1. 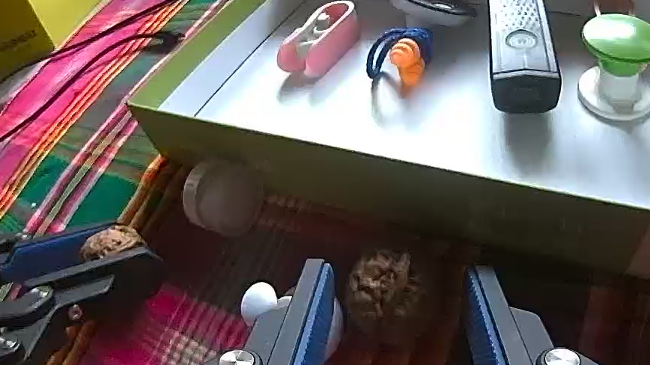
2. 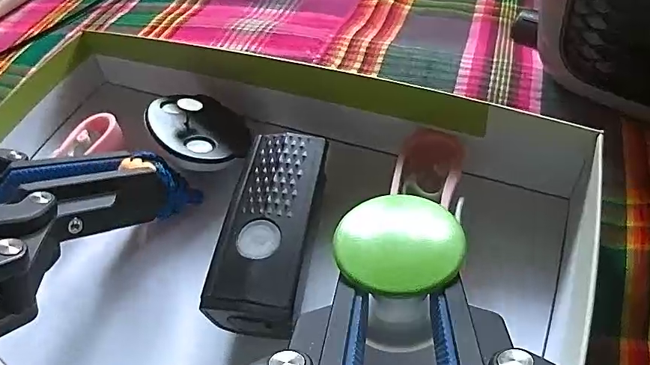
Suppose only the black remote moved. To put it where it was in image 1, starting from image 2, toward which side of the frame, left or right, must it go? Right
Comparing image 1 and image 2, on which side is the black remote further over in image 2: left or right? Left
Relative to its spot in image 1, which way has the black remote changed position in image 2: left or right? Left
